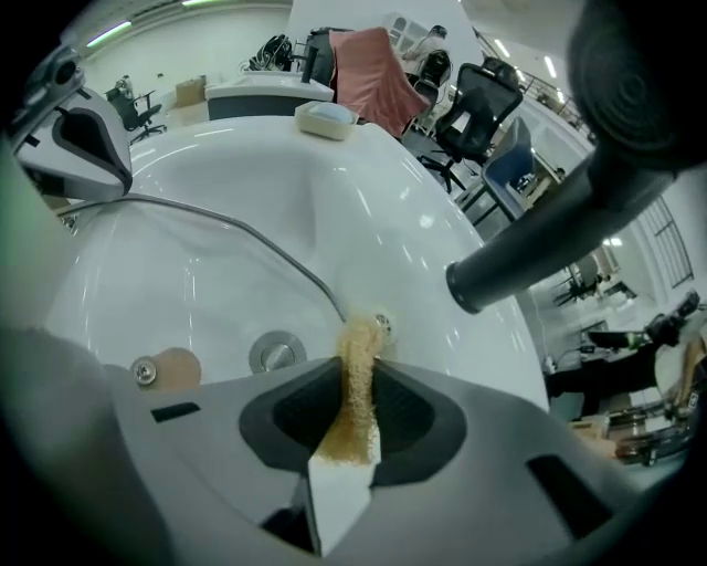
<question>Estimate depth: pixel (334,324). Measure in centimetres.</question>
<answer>17.6 centimetres from the camera.</answer>
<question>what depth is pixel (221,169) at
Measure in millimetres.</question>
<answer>Roughly 129 millimetres from the viewpoint.</answer>
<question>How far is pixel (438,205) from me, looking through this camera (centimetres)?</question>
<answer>The depth is 15.5 centimetres.</answer>
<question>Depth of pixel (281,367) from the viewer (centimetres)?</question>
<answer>I'd estimate 15.2 centimetres.</answer>
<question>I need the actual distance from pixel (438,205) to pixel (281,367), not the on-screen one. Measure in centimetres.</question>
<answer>Roughly 23.4 centimetres.</answer>
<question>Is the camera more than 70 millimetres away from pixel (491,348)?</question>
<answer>yep</answer>
